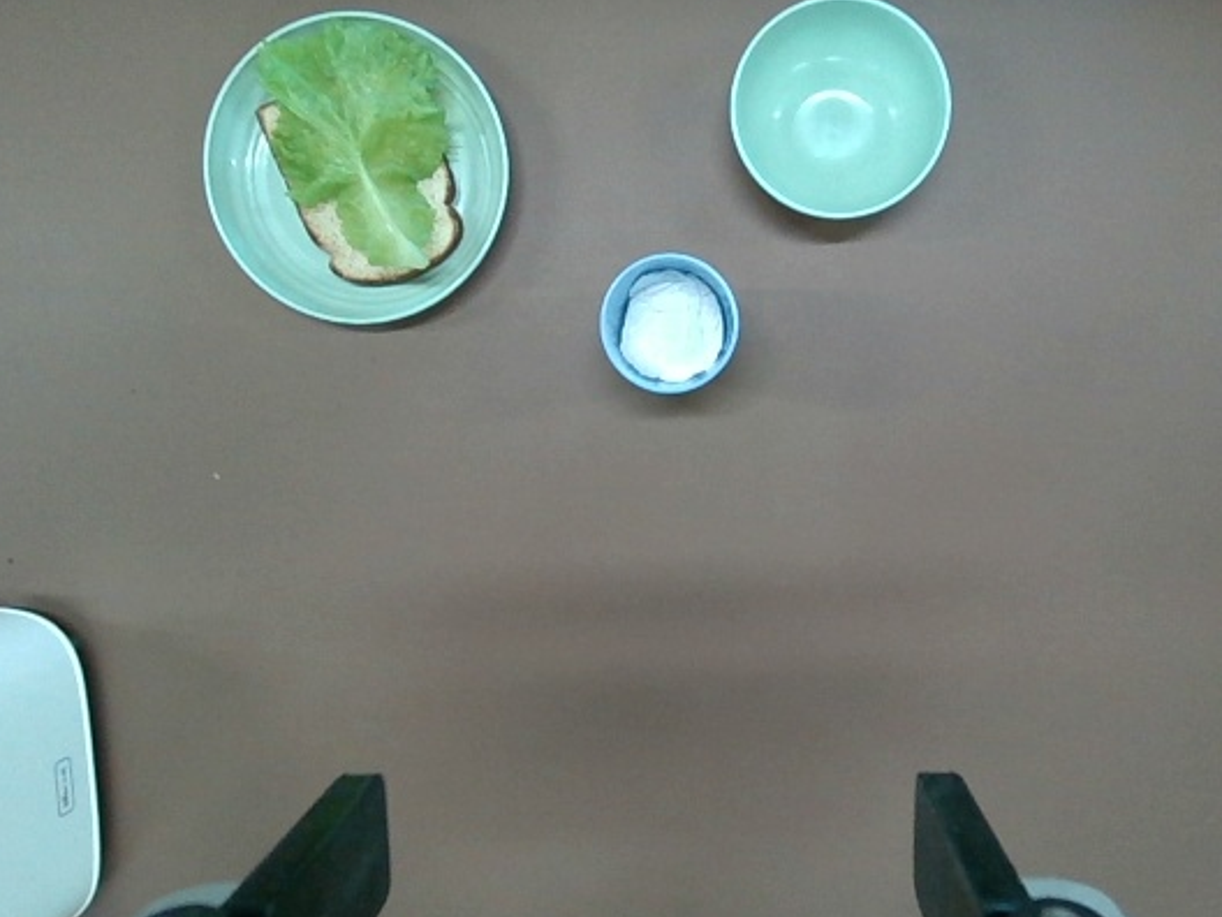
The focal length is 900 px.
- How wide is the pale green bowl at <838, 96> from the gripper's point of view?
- Measured across, the pale green bowl at <838, 96> comes to 13.4 cm.
